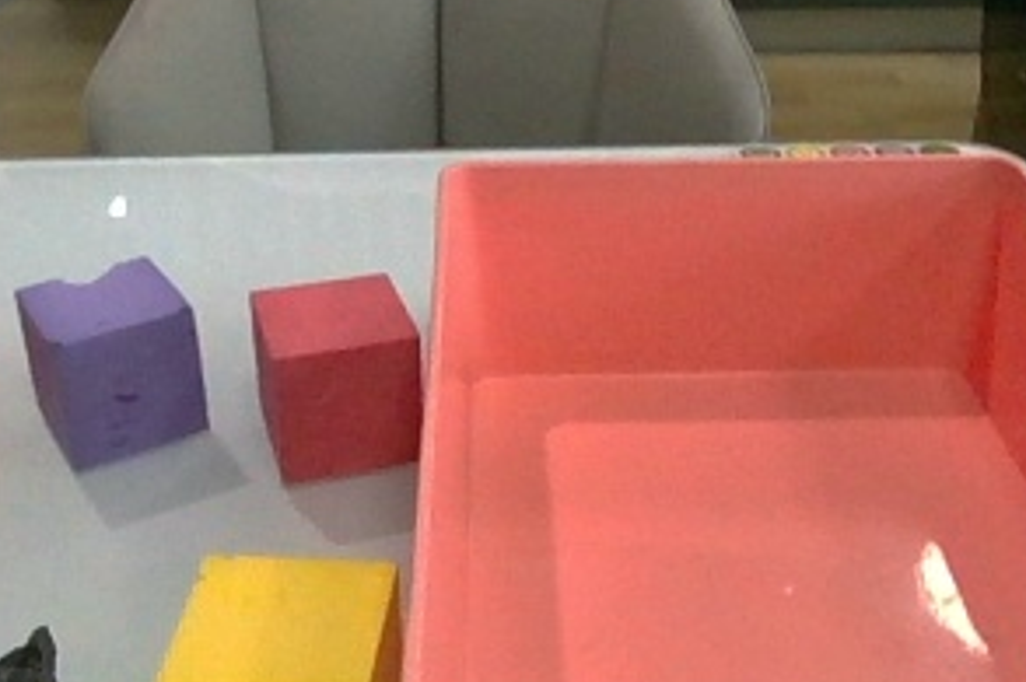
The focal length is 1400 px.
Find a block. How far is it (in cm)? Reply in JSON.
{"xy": [278, 676], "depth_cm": 38.1}
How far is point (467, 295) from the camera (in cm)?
57.4
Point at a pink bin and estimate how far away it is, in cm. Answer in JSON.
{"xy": [849, 526], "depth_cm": 53.4}
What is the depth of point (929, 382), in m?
0.62
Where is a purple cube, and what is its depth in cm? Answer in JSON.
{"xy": [117, 361], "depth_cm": 56.1}
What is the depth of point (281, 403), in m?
0.54
